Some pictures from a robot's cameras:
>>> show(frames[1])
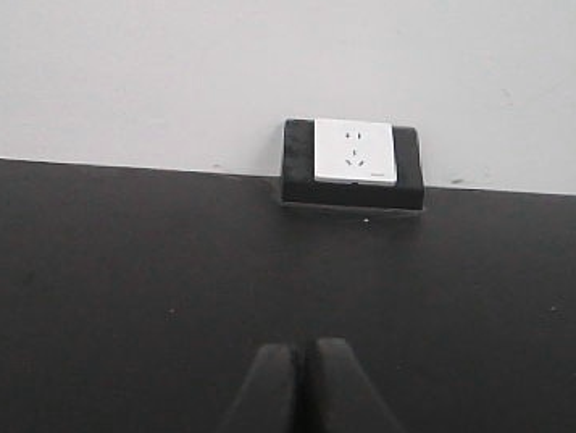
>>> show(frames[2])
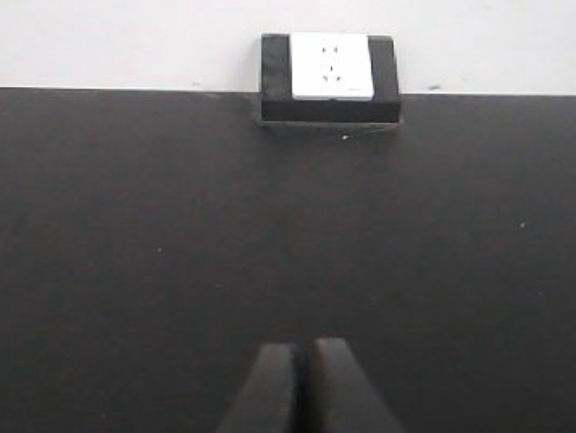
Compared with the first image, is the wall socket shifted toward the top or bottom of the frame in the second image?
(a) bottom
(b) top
b

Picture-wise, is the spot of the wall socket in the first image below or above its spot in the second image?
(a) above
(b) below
b

